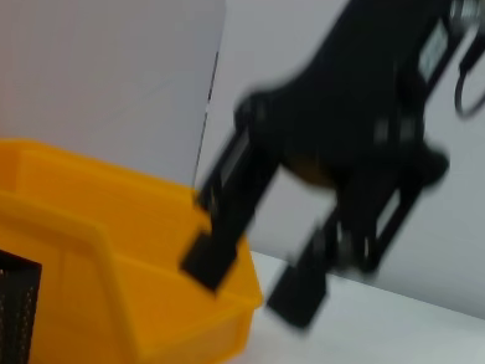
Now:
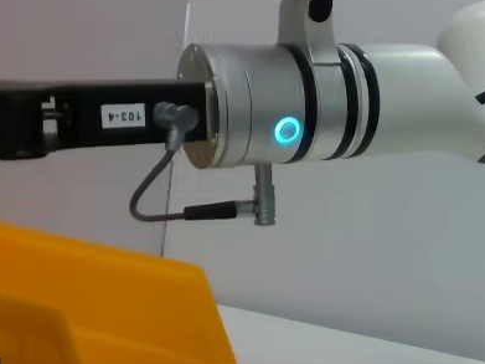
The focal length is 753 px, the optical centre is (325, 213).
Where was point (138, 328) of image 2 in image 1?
[170, 257]
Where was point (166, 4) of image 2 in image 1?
out of view
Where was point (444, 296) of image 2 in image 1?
[468, 258]
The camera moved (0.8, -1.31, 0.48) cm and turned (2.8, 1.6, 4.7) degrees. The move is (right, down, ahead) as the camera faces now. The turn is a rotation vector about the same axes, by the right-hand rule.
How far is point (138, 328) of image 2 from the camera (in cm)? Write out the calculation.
Match in image 1: (170, 257)
Lens distortion: small
Without the rotation = (170, 257) rotated by (-2.8, -1.6, -4.7) degrees = (153, 308)
Parallax in y = 308 - 328 = -20 px
Pixels from centre = 308 - 213 = 95 px
Depth = (focal length × move down - pixels from centre × move ahead) / parallax = (753 × (-1.31) - 95 × 0.48) / (-20) = (-986.43 - 45.6) / (-20) = -1032.03 / (-20) = 51.6 cm
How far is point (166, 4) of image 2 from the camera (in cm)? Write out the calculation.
Match in image 1: out of view, so can't triangulate
Depth by eye ≈ 80.1 cm
